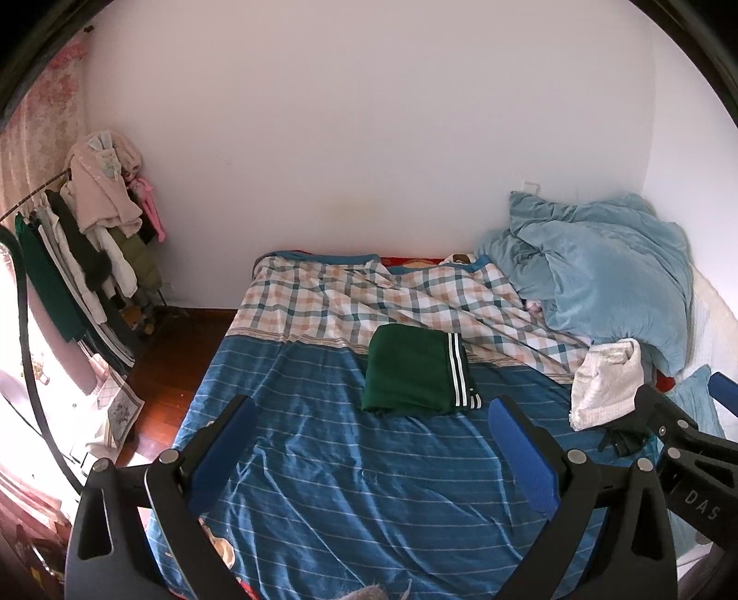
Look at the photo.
> With the gripper opened to 23 centimetres, will the green garment at 419,374 fit between the fingers? Format: JSON
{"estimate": false}
> Which object lies further away from the lens, the green garment at 419,374 or the blue bedspread at 344,499? Format: JSON
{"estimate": "green garment"}
